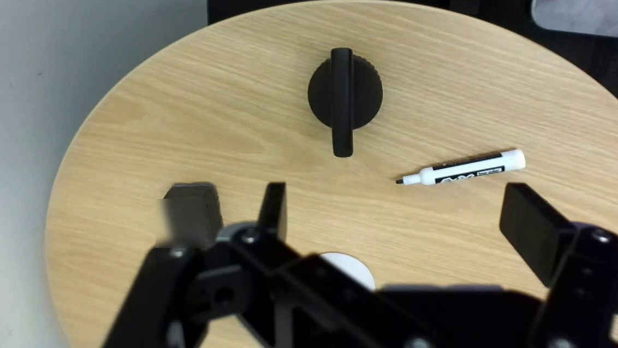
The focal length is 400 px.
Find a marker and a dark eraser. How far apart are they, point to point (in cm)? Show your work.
Marker: at (467, 169), depth ≈ 37.8 cm
Dark eraser: at (201, 195), depth ≈ 41.0 cm
Gap in the image plane ≈ 26.2 cm
Depth gap = 41.0 − 37.8 = 3.2 cm
Distance = √(gap in the image plane² + depth gap²) = √(26.2² + 3.2²) = 26.4 cm
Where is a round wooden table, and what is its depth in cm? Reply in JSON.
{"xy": [227, 92], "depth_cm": 39.3}
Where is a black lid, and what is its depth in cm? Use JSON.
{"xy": [368, 93], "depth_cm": 35.2}
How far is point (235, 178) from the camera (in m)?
0.428
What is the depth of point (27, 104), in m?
0.484
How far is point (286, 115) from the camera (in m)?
0.395
